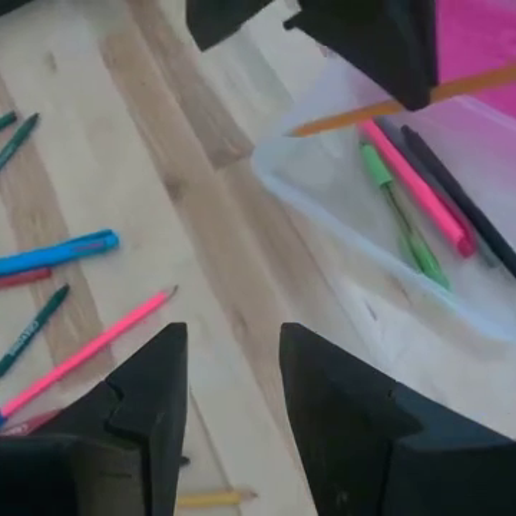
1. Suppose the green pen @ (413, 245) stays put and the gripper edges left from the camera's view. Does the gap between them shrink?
no
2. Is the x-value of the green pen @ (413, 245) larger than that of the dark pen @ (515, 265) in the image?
no
